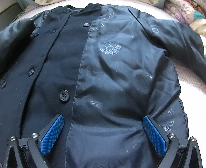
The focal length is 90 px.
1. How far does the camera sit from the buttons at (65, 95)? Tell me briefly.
0.099 m, roughly.
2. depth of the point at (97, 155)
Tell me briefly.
Somewhere near 0.070 m.
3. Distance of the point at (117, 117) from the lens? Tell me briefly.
0.091 m from the camera.
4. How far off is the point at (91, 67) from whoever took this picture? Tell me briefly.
About 0.115 m from the camera.
